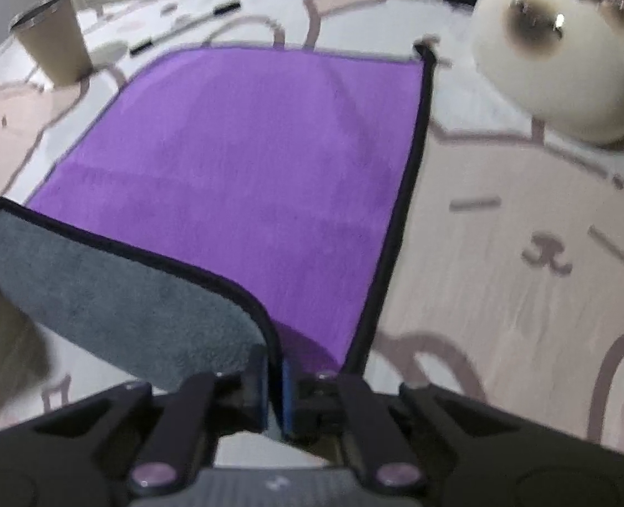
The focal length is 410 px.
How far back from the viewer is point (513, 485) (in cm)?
5.1

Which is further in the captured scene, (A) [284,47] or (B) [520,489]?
(A) [284,47]

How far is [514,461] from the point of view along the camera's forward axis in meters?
0.057

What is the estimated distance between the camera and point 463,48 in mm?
354

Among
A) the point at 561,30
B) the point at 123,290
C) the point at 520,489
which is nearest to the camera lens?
the point at 520,489

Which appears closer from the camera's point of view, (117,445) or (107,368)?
(117,445)

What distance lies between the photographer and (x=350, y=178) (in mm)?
271

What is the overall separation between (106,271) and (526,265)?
0.236 meters

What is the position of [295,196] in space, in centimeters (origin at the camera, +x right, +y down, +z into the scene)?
(-1.0, -3.7, 26.8)

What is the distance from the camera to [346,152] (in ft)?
0.933

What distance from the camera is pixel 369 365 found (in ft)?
0.680

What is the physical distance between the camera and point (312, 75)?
13.33 inches

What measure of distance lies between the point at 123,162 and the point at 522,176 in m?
0.304

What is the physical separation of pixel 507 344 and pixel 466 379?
32 mm

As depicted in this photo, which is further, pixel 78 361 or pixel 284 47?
pixel 284 47

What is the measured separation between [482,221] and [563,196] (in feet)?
0.237

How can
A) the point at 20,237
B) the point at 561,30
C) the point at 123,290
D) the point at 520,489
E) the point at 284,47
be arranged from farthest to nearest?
1. the point at 284,47
2. the point at 561,30
3. the point at 20,237
4. the point at 123,290
5. the point at 520,489

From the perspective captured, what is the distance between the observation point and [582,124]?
10.23 inches

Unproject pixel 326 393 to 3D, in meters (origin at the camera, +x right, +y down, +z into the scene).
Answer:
(0.004, 0.033, 0.095)

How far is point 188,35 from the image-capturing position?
419 mm

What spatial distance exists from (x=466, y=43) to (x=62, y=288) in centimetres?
40.8

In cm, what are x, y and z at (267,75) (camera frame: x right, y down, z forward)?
(-3.8, -16.0, 34.5)

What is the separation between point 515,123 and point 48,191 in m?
0.390
